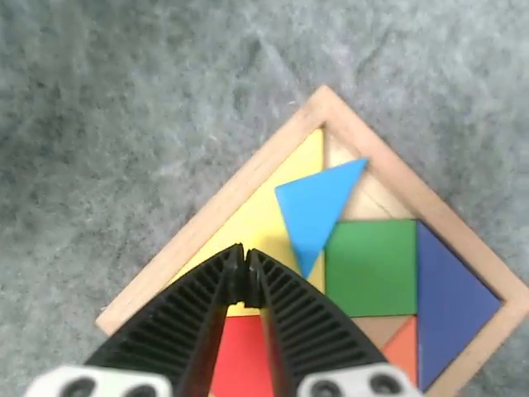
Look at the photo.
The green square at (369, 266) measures 3.6 cm across.
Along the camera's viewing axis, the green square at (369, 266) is 14.7 cm out.
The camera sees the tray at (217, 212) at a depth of 14.2 cm.
